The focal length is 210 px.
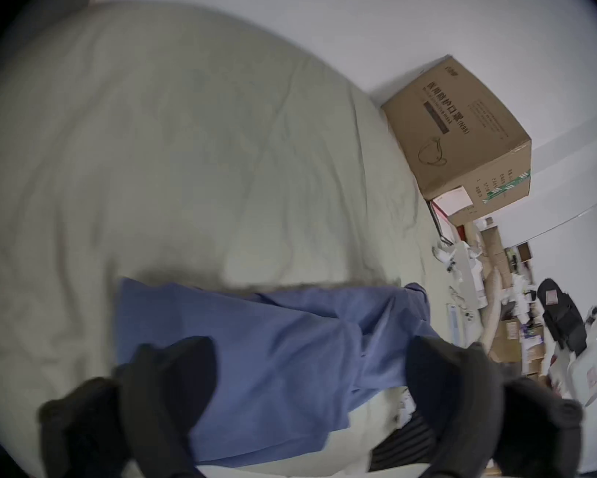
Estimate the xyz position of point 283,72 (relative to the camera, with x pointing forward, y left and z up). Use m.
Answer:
(0.412, 0.043, 0.413)

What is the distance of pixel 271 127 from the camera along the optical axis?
0.987ft

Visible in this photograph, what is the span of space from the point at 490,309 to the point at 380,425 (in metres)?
0.920

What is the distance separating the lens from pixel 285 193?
0.268m

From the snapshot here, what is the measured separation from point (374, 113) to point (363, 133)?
1.086 feet

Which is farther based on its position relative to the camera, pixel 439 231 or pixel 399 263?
pixel 439 231

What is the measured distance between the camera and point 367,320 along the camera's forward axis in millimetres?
240

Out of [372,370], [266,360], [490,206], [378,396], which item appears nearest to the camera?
[266,360]

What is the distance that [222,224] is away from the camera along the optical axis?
0.203 meters

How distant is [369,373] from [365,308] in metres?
0.082

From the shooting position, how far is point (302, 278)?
0.236 metres

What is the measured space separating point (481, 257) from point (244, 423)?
1.579m

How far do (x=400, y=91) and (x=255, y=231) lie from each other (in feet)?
3.660

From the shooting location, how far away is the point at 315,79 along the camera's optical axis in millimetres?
509

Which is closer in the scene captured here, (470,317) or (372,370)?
(372,370)

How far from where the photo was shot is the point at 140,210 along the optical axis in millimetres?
158

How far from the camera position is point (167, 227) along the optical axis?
169 millimetres

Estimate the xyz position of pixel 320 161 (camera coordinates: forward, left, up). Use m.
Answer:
(0.341, -0.035, 0.132)

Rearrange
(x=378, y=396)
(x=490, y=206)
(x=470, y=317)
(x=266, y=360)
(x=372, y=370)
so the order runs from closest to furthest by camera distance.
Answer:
(x=266, y=360), (x=372, y=370), (x=378, y=396), (x=470, y=317), (x=490, y=206)

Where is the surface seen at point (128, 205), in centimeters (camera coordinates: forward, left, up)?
(15.1, 15.7, 3.2)

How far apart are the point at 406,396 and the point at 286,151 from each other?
0.452m

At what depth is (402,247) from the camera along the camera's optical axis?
41.5 cm

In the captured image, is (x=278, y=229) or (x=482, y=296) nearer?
(x=278, y=229)
